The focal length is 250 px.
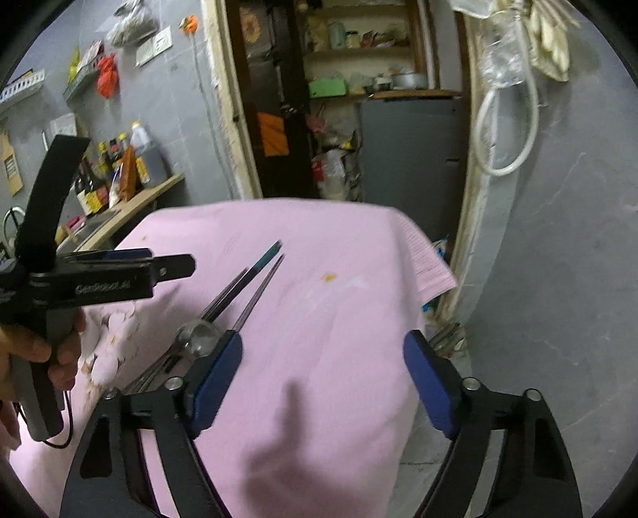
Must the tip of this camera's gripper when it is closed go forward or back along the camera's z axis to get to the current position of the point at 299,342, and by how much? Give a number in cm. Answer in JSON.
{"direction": "forward", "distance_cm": 5.2}

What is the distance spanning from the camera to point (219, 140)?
0.616 metres

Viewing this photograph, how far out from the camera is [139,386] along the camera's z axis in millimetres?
152

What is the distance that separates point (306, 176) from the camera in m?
1.452

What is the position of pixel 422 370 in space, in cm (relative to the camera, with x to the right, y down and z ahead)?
(4.1, 4.1, 8.7)

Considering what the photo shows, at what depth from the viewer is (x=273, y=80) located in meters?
1.089

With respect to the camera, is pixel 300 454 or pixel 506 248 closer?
pixel 300 454

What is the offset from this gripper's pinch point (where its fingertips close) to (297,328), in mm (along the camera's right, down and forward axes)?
(-20, 11, 63)

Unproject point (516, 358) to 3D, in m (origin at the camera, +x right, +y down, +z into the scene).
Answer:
(0.534, 0.247, 0.473)

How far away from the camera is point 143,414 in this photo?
0.178 feet

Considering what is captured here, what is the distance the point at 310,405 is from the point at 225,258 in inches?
7.81

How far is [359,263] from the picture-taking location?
24.3 cm

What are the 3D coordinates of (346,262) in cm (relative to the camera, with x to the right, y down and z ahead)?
(2.6, -0.5, 24.6)

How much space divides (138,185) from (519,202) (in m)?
1.198

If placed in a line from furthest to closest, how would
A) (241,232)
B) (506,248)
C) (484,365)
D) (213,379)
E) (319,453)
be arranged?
(484,365) > (506,248) > (241,232) > (319,453) > (213,379)

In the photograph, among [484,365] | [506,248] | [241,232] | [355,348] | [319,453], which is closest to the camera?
[319,453]

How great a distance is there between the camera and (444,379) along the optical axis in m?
0.073

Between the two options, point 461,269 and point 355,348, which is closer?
point 355,348

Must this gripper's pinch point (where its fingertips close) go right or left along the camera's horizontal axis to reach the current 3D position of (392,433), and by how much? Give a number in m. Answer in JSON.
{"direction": "right", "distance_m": 0.043}

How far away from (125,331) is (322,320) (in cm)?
22.0

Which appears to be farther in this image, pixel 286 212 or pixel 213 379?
pixel 286 212

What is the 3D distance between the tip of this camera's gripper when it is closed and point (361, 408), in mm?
57

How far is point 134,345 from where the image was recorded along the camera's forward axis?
18.7 cm

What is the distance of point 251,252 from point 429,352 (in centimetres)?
23.2

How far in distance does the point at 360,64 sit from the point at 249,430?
2023 millimetres

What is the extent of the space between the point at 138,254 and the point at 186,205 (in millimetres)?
701

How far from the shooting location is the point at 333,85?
4.348ft
